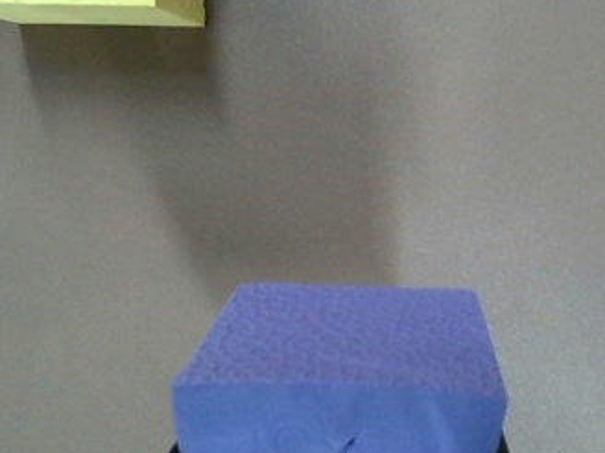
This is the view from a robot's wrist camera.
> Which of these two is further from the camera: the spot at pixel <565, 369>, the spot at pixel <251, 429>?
spot at pixel <565, 369>
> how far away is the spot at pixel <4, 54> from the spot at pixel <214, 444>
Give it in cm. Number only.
17.5
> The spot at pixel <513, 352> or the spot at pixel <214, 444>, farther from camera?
spot at pixel <513, 352>
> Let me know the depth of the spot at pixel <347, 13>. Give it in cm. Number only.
23.8
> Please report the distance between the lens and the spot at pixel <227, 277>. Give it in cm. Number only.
25.9
